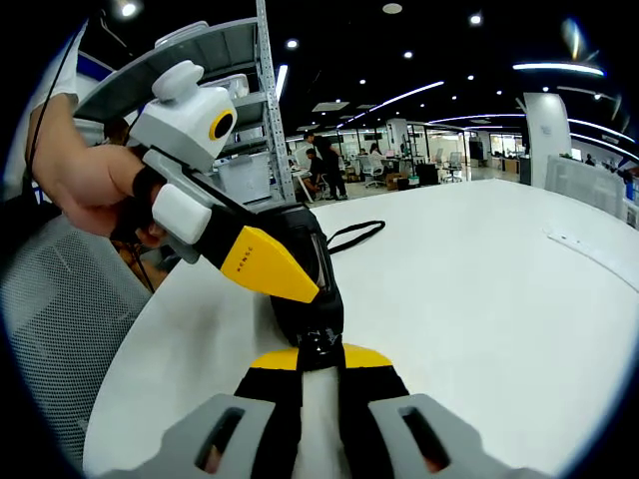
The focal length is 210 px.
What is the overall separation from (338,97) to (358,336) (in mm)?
5498

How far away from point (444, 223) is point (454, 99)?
19.922 feet

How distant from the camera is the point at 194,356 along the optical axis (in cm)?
12.5

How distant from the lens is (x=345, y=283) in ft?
0.636

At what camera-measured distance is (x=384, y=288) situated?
0.175 m

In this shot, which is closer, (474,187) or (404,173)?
(474,187)

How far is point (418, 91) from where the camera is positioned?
3522 millimetres

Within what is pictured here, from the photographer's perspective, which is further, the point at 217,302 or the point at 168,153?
the point at 217,302

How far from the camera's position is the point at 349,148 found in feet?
17.659

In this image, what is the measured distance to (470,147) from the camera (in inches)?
181.15

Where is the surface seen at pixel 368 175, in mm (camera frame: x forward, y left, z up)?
(4945, -1138, 1777)

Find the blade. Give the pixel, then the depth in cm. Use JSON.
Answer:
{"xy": [321, 344], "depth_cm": 11.4}

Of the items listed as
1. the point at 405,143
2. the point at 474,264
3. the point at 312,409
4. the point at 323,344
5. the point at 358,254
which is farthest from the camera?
the point at 405,143

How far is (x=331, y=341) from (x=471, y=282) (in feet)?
0.438

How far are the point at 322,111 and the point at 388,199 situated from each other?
561.5cm

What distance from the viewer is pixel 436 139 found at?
15.762 feet

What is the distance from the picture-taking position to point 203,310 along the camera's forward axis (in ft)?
0.600

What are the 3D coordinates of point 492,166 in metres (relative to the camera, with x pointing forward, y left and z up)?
(4.299, -4.897, 2.331)
